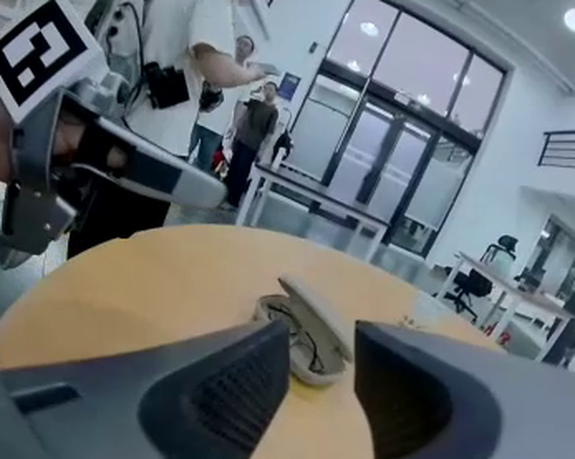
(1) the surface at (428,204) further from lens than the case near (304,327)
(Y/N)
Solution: Y
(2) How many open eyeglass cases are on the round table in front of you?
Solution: Just one
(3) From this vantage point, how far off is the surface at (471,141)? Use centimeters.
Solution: about 375 cm
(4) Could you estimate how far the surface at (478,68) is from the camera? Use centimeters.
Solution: about 335 cm
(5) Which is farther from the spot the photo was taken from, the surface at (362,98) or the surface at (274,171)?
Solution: the surface at (362,98)
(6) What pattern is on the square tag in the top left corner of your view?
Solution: Black and white blocks
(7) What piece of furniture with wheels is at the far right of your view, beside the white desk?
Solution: Chair
